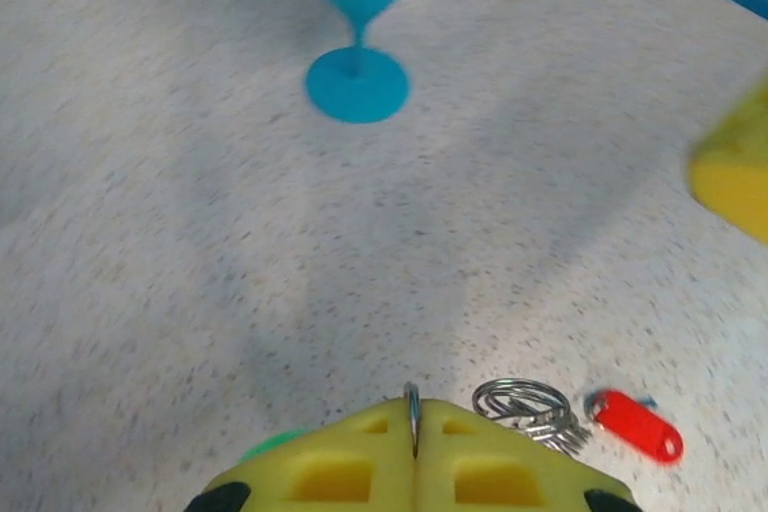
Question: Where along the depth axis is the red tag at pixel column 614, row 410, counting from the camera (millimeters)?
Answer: 270

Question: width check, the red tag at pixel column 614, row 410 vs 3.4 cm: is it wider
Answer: No

